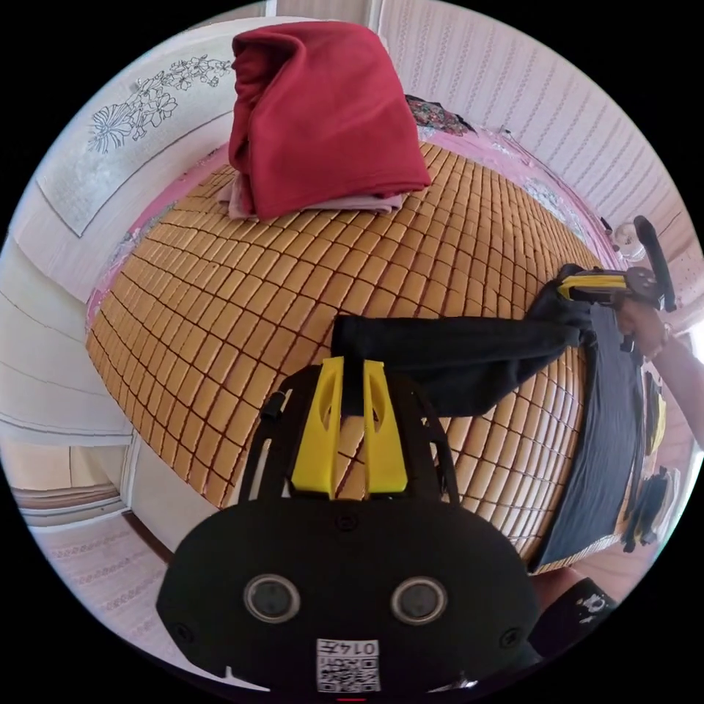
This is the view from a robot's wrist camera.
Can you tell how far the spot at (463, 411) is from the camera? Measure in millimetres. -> about 186 mm
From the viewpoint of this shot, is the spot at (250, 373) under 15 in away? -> yes
